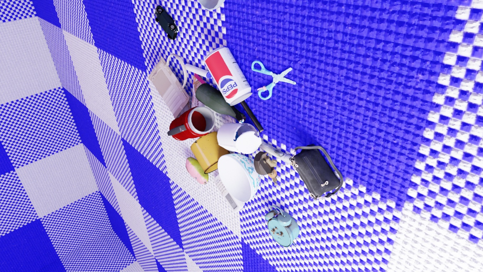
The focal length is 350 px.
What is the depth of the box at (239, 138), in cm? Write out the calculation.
Edge pixels: (217, 139), (261, 139)
Actual size: about 11.6 cm
Size in the image = 261 - 217 = 44 px
Distance from the camera = focal length * actual size / size in the image = 350 * 11.6 / 44 = 92.3 cm
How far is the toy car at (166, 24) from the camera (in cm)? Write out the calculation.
Edge pixels: (155, 8), (176, 36)
Actual size: about 10.2 cm
Size in the image = sqrt((176 - 155)^2 + (36 - 8)^2) = 35 px
Distance from the camera = focal length * actual size / size in the image = 350 * 10.2 / 35 = 102.0 cm
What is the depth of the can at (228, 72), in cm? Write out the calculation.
Edge pixels: (213, 50), (242, 101)
Actual size: about 14.4 cm
Size in the image = sqrt((242 - 213)^2 + (101 - 50)^2) = 59 px
Distance from the camera = focal length * actual size / size in the image = 350 * 14.4 / 59 = 85.4 cm
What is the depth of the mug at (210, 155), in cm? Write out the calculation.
Edge pixels: (198, 138), (216, 169)
Actual size: about 10.8 cm
Size in the image = sqrt((216 - 198)^2 + (169 - 138)^2) = 36 px
Distance from the camera = focal length * actual size / size in the image = 350 * 10.8 / 36 = 105.0 cm
